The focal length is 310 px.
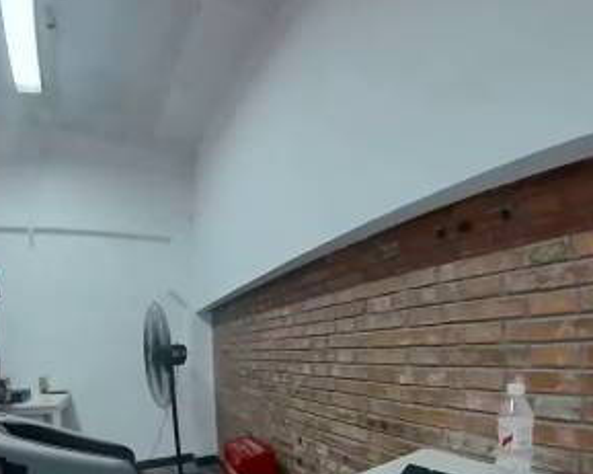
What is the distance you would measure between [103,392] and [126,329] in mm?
604

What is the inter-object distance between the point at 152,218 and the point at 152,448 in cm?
219.2

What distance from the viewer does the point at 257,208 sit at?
5.640 ft

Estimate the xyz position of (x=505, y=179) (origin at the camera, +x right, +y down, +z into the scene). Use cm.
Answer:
(48.2, -16.2, 67.7)

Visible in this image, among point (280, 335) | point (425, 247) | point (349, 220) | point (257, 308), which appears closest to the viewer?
point (425, 247)

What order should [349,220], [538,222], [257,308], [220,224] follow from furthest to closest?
[220,224]
[257,308]
[349,220]
[538,222]

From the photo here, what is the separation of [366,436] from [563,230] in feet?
2.929

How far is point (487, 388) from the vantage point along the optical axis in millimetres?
635

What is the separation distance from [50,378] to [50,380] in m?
0.018

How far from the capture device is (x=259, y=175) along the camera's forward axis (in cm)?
175.8

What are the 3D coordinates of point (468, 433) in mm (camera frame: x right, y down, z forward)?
(465, 486, 633)

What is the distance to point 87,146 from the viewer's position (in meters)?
2.892

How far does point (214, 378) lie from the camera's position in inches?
100.95

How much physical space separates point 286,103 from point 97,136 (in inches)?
94.48

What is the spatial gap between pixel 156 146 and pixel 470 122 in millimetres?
3228

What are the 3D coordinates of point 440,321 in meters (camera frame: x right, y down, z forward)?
(0.412, 0.221, 0.813)

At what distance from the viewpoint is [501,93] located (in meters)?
0.644

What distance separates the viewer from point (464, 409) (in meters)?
0.667

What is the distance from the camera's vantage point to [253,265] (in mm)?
1662

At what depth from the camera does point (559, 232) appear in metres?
0.598

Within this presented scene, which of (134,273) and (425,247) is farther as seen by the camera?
(134,273)

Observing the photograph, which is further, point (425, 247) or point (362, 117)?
point (362, 117)

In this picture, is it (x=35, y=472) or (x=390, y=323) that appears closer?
(x=35, y=472)
